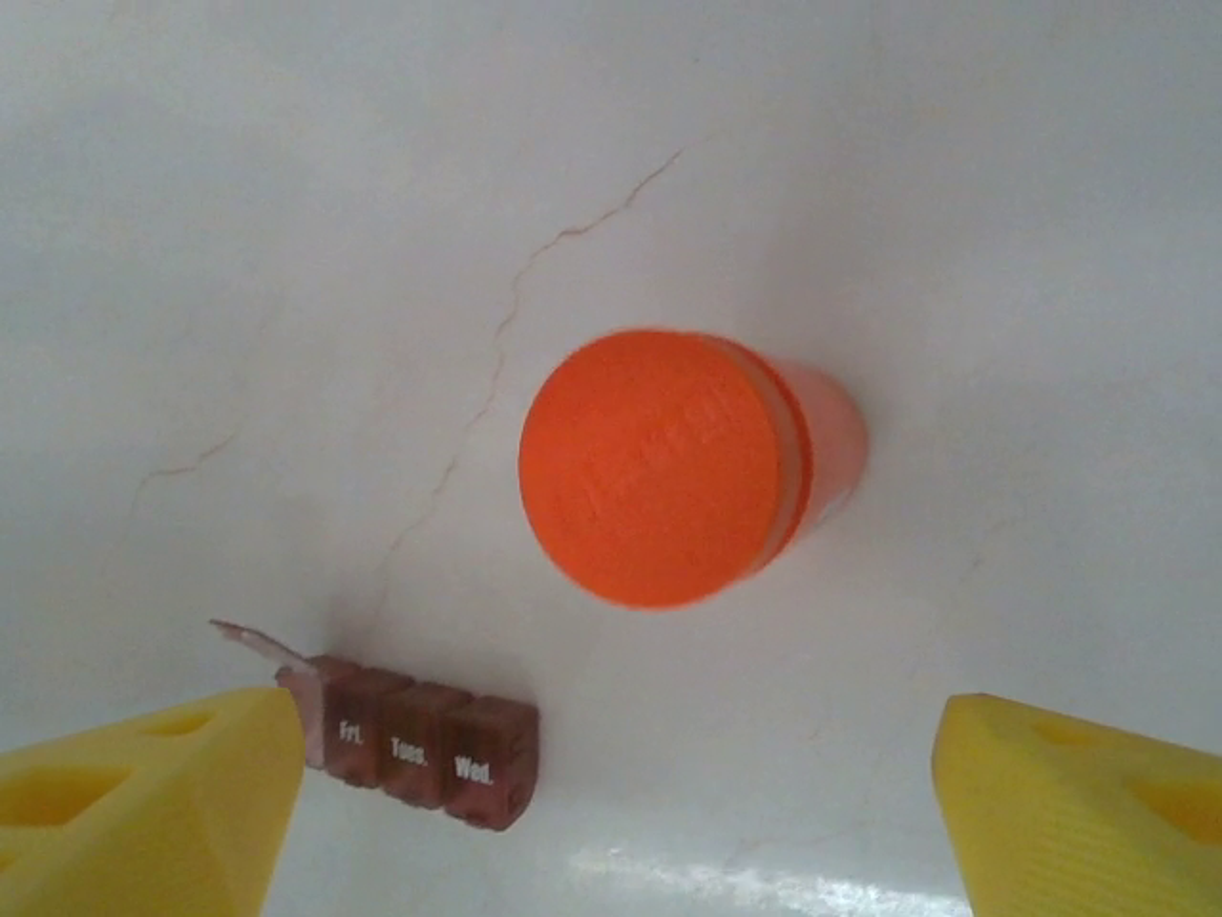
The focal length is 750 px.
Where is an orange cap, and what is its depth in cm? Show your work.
Pixel: (663, 457)
Edge pixels: (665, 331), (665, 606)
Size in the image = 606 − 331 = 275 px
True size ≈ 4.8 cm
Depth = focal length × true size ÷ size in the image = 750 × 4.8 ÷ 275 = 13.1 cm
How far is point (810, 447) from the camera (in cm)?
14.0
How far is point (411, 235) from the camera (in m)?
0.29
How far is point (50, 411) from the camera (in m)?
0.40
